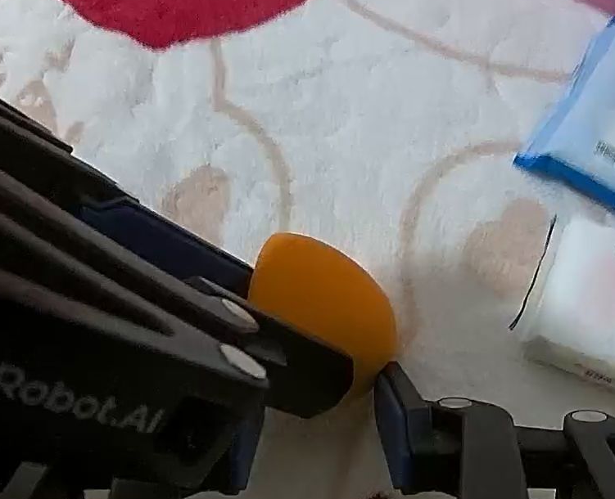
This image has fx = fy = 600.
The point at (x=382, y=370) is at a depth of 13.1 cm.
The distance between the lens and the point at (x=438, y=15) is 23.3 cm.
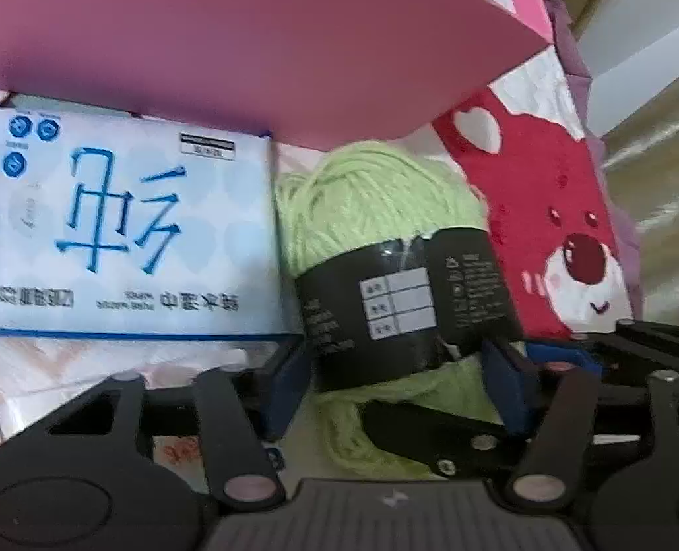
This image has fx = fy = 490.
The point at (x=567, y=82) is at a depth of 37.8 cm.
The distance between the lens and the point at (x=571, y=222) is 31.6 cm.
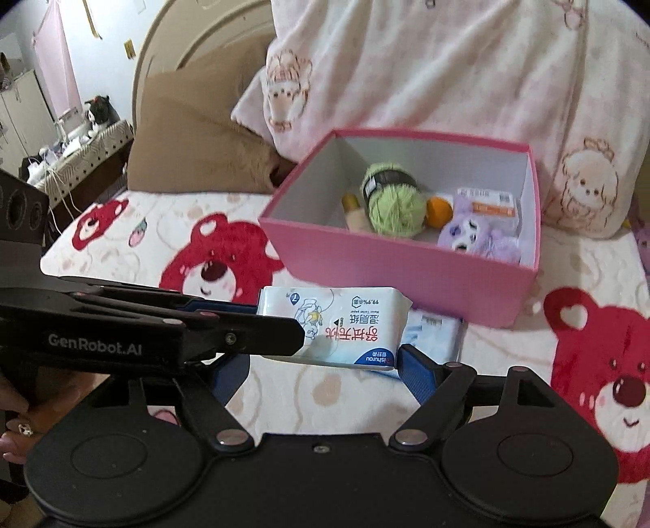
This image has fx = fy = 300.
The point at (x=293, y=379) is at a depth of 31.3 cm.
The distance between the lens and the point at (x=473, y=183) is 38.9 cm.
